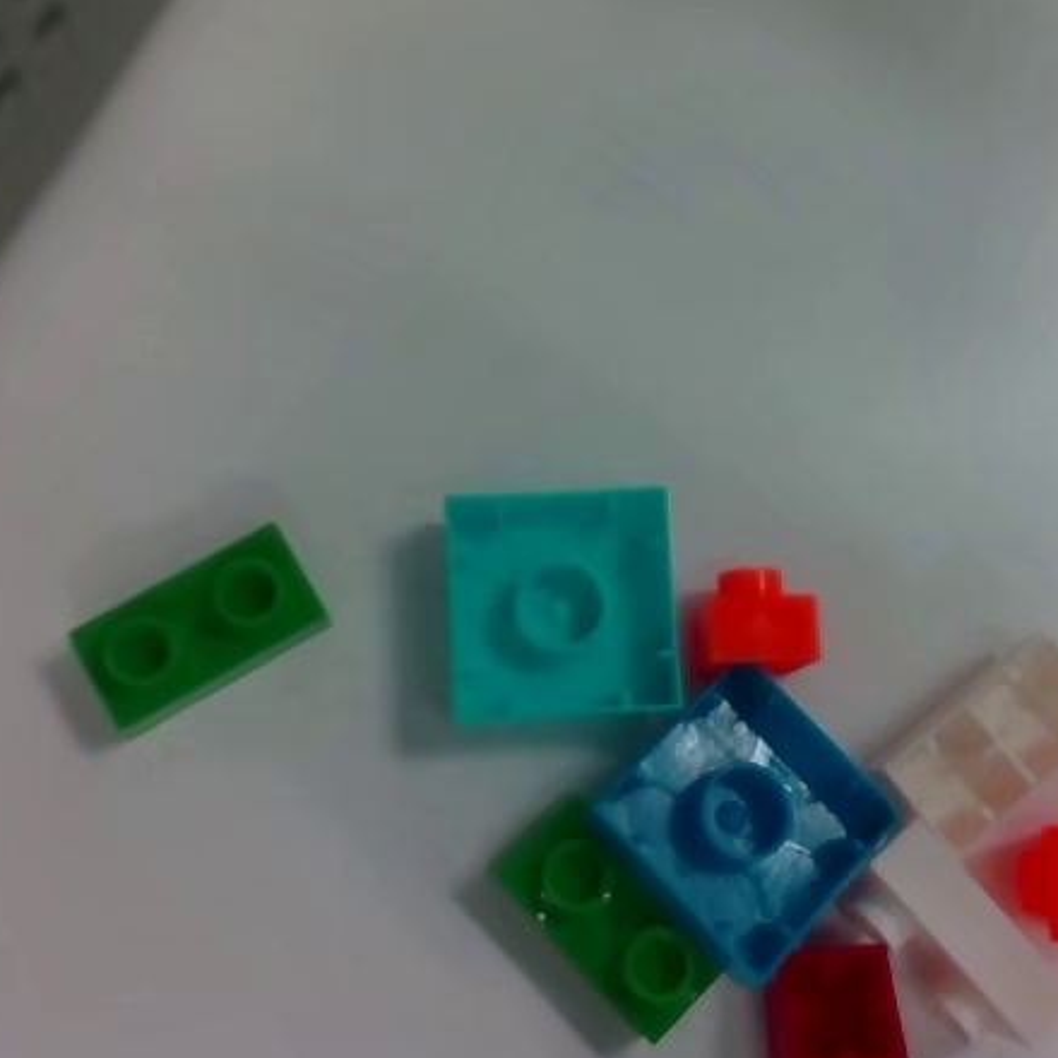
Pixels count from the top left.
Input: Measure longest side of the green block @ (155, 655). Tell me briefly.
Output: Best guess, 3.1 centimetres.
Input: The teal block @ (561, 575): how wide? Tell me briefly.
Output: Something like 3.1 centimetres.
Input: Tell me the width of the green block @ (155, 655) in the real world. Tell me briefly.
Output: Roughly 1.6 centimetres.
Input: Need depth of the teal block @ (561, 575) from the camera. Tell me briefly.
Output: Around 20.6 centimetres.
